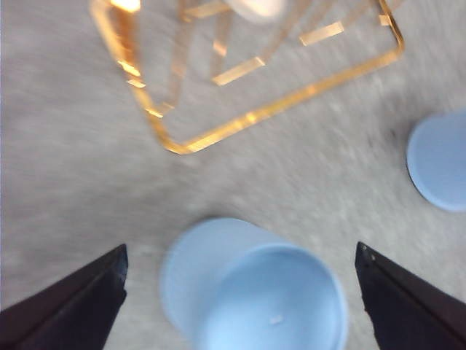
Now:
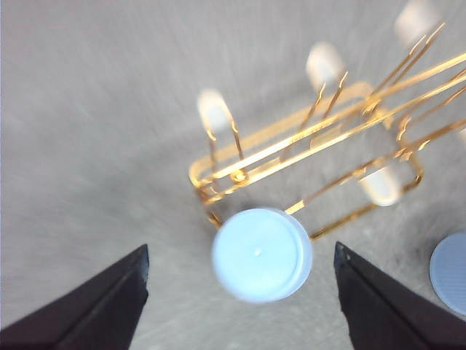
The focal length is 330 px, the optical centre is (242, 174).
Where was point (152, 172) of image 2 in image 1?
out of view
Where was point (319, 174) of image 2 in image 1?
[279, 27]
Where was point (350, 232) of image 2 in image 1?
[316, 106]
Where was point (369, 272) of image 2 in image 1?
on the gripper
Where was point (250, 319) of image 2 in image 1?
[178, 212]
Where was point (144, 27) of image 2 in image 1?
out of view
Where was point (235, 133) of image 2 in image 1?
out of view
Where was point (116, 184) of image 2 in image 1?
out of view
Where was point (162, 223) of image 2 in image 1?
[38, 69]
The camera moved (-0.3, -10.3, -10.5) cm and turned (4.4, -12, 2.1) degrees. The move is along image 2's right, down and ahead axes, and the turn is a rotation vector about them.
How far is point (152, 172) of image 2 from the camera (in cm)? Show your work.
Same point in image 1: out of view, so can't triangulate
Estimated depth ≈ 37.5 cm
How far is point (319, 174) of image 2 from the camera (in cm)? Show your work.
Same point in image 1: (279, 27)
Lens distortion: small
Without the rotation = (279, 27) rotated by (-4.4, 12, -2.1) degrees = (344, 48)
Disparity in y = 48 - 174 = -126 px
Pixels from centre = 48 - 174 = -126 px
Depth = (focal length · move down - pixels from centre · move ahead) / disparity = (330 · (-10.3) - (-126) · (-10.5)) / (-126) = (-3399 - 1323) / (-126) = -4722 / (-126) = 37.5 cm
